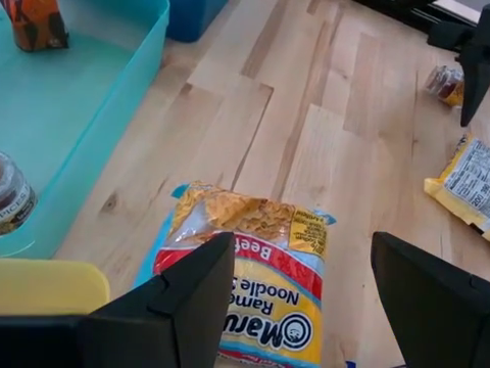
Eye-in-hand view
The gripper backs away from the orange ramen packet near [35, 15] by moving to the right.
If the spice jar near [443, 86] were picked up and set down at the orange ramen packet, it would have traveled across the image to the left.
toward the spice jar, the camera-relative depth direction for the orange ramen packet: farther
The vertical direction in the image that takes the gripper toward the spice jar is up.
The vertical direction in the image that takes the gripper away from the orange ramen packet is down.
